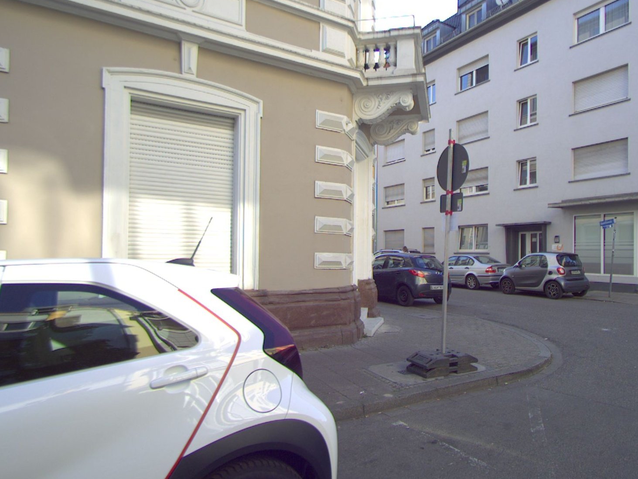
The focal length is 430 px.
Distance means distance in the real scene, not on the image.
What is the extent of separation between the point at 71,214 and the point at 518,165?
799 inches

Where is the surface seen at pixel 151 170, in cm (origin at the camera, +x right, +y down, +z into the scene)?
(-224, -89, 597)

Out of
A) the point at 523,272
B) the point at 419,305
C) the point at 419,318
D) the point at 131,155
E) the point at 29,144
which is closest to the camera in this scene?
the point at 29,144

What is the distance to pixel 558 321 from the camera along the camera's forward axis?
9.04 m

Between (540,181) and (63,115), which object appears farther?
(540,181)

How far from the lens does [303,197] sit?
671cm

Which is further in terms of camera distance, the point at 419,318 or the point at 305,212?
the point at 419,318

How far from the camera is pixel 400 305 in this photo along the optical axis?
1125 cm

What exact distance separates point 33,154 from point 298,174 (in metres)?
3.30

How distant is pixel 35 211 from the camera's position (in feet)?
16.8

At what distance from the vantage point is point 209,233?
633 centimetres

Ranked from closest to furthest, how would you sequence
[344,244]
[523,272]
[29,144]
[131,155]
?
[29,144]
[131,155]
[344,244]
[523,272]

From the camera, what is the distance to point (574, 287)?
47.5 ft

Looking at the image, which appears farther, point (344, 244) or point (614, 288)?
point (614, 288)

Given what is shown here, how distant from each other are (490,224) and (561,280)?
728 cm

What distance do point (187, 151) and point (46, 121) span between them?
1.61m

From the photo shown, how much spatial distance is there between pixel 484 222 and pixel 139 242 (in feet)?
62.3

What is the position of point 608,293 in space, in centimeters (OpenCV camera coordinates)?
(991, 178, 1397)

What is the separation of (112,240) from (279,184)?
7.71 ft

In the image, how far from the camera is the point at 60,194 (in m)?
5.26

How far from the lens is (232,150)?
21.0 ft

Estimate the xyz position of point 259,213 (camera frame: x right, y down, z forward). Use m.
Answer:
(-0.86, -0.36, 6.38)

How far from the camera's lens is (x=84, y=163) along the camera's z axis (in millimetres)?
5340
